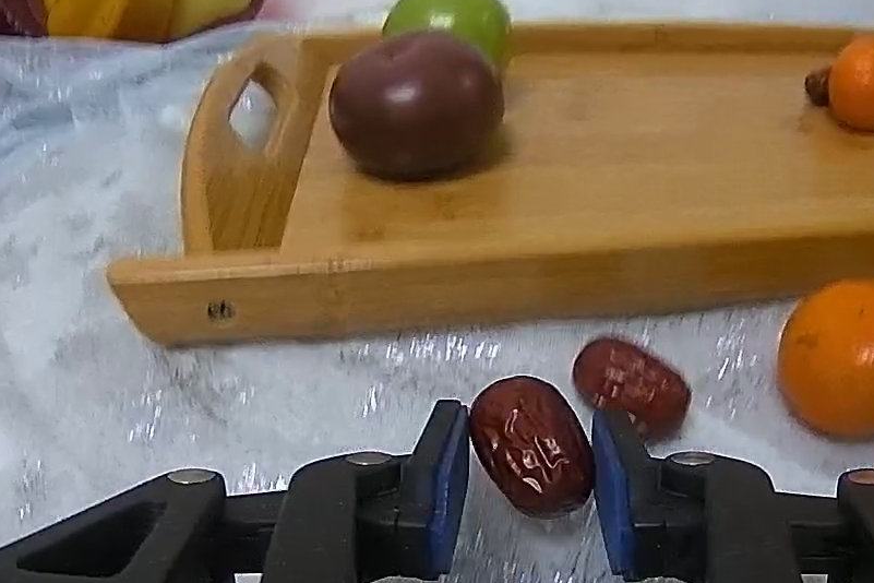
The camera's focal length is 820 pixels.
Check whether the width of the glossy dark-purple fruit at (416, 106) is under 30 mm.
Nope.

The small brown date at (525, 431) — how wide is it in reality?
20 mm.

Depth to the small brown date at (525, 431), please.
151 mm.

What's the span of the small brown date at (525, 431) along its longest direction?
29 mm.

At what distance from the camera does the glossy dark-purple fruit at (416, 106) appear?
281 mm.

